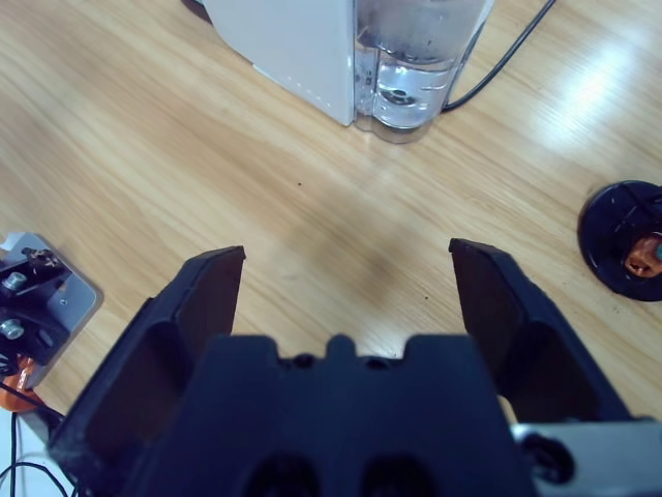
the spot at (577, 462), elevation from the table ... 228 mm.
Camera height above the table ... 278 mm.
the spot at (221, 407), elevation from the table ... 227 mm.
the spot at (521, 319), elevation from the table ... 201 mm.
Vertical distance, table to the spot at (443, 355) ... 221 mm.
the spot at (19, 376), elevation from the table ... 17 mm.
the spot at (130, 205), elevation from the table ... 0 mm.
